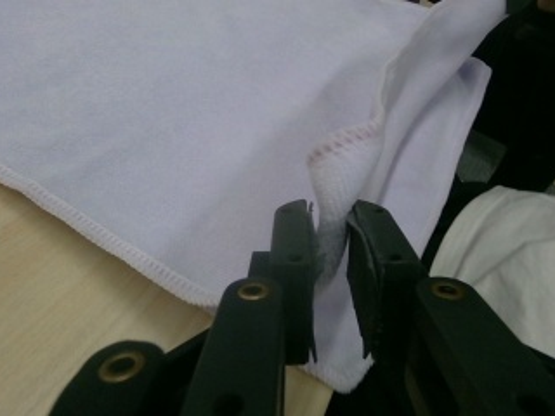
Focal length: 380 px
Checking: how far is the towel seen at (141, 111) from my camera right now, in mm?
205
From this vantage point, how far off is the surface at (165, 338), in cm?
14.3
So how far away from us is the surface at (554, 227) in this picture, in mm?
303
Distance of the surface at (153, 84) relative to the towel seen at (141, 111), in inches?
1.0
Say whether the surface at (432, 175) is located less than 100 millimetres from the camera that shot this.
No.
